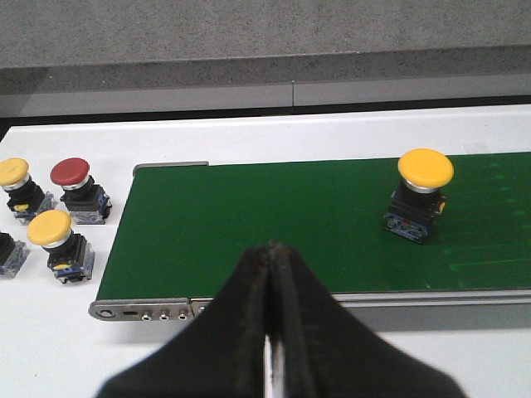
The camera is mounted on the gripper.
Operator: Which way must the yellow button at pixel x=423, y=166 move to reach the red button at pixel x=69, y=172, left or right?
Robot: left
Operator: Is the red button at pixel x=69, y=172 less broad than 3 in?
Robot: yes
